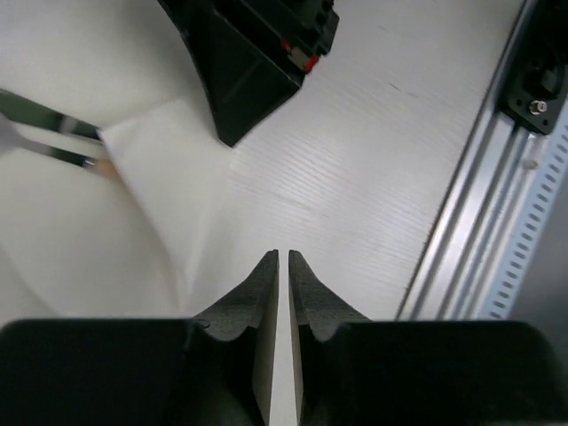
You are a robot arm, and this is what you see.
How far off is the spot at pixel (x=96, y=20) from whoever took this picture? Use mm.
211 mm.
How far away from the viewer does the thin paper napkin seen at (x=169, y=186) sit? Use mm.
239 mm.
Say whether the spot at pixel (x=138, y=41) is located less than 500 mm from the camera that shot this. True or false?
True.
